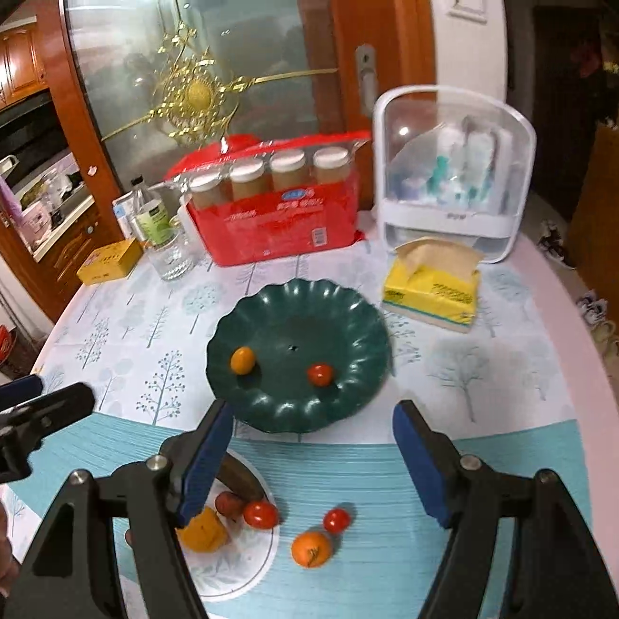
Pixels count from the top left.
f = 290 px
How far off is the cherry tomato near (259, 514) from whoever took this picture, in cm? Just the number.
24.5
Depth reading at the red package near (307, 218), in cm? Just the number.
46.6
how wide the green scalloped plate near (296, 325) is, in cm? Just the number.
24.0
Estimate, in the real 3D scene, the distance from the green scalloped plate near (296, 325) to the cherry tomato near (259, 514). (in cm) Just the number.
26.0
Report the depth value at the green scalloped plate near (296, 325). (in cm) Just the number.
41.9
